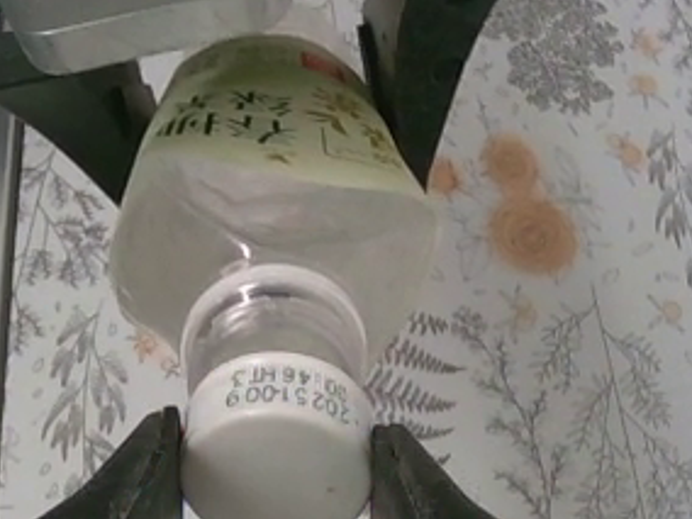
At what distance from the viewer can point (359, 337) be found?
169 mm

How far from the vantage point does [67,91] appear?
20.0cm

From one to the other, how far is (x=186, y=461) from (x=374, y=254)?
5.9cm

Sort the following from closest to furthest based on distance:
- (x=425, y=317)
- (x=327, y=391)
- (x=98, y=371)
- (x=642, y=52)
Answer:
(x=327, y=391) < (x=98, y=371) < (x=425, y=317) < (x=642, y=52)

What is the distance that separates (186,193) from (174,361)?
27.1 cm

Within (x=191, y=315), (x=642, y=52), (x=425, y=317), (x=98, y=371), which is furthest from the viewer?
(x=642, y=52)

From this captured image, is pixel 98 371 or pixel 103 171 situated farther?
pixel 98 371

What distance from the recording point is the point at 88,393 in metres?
0.422

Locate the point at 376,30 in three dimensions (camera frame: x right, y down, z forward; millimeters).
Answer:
(7, -56, 241)

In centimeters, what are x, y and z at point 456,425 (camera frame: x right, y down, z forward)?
(5.1, 7.7, 44.2)

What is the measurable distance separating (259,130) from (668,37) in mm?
434

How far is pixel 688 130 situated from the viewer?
1.759 ft

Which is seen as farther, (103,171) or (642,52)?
(642,52)

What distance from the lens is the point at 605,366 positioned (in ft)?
1.530

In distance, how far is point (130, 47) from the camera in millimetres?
144

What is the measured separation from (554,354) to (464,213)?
0.084 meters

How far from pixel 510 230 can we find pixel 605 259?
0.165ft

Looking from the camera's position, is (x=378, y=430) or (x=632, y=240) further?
(x=632, y=240)

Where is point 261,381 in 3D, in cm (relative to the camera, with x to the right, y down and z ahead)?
(-1.2, 1.8, 13.9)

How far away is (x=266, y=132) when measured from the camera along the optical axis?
7.48 inches

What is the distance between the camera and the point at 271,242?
17.3 centimetres

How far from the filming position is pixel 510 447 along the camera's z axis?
44.2cm

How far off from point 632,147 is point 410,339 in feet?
0.560
